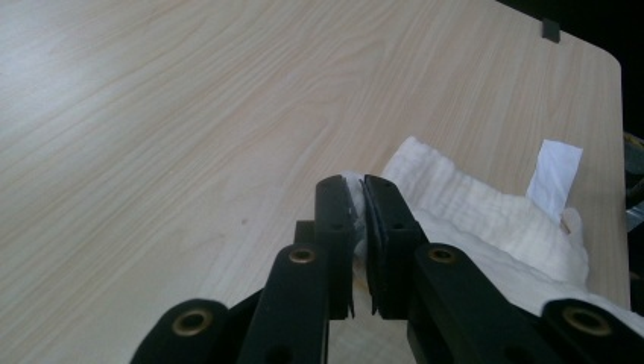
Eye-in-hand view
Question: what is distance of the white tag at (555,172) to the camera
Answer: 26.0 centimetres

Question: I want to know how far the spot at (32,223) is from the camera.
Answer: 16.9 centimetres

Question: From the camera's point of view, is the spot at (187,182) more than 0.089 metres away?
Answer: Yes

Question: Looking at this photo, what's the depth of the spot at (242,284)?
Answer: 17.3 centimetres

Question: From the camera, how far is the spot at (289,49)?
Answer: 28.3 centimetres

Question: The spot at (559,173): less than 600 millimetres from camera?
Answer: Yes

